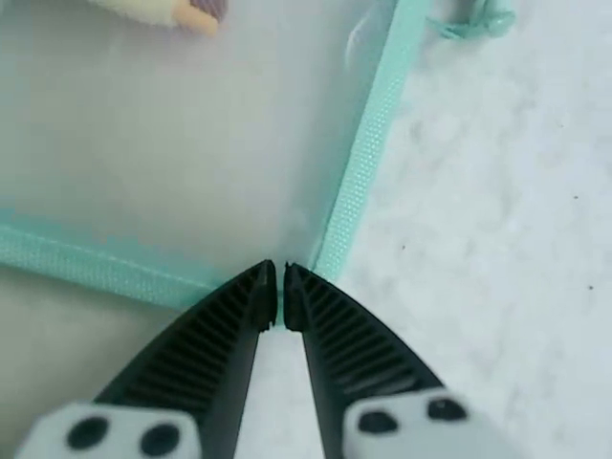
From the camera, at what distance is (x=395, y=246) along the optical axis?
14.3 cm

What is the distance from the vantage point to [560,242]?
0.149m

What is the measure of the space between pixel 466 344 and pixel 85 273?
0.123 metres

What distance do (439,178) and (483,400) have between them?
0.074 m

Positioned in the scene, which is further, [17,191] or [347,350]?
[17,191]

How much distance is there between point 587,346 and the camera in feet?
0.479

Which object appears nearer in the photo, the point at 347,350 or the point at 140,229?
the point at 347,350

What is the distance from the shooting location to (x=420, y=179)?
0.146 metres

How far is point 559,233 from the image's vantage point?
149mm

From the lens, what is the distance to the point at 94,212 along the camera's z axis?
0.136 metres

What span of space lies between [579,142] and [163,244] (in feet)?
0.482

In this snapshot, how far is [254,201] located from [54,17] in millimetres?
88

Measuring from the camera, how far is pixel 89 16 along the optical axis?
14.1 cm

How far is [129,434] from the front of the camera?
2.91 inches

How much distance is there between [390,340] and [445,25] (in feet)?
0.375

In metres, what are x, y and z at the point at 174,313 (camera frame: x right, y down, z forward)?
(-0.044, 0.026, 0.136)

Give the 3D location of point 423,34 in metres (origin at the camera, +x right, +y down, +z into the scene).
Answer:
(0.038, -0.069, 0.152)

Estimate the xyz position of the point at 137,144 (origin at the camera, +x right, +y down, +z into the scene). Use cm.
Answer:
(-5.7, -2.7, 13.9)

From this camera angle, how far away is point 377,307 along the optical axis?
14.2 cm

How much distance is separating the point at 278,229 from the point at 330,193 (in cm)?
2.1
